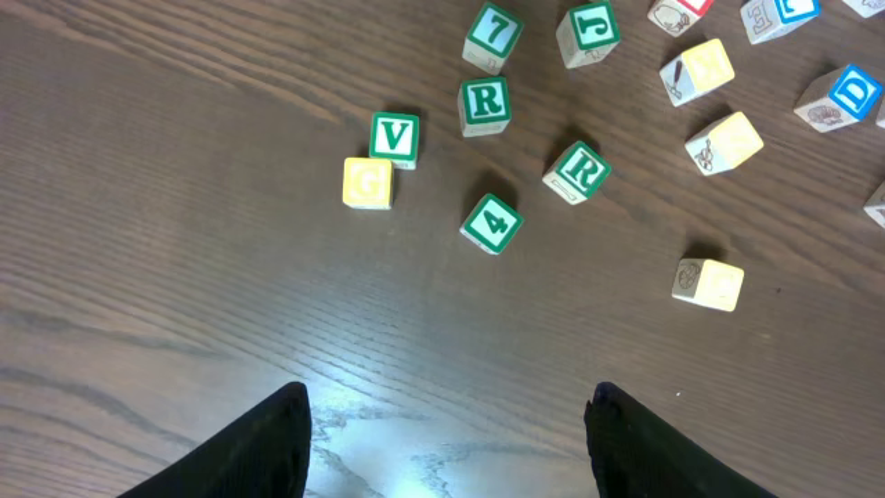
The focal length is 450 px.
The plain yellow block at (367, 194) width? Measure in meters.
That'd be about 0.031 meters.
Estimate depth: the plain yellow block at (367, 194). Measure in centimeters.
Somewhere near 29.1 centimeters.
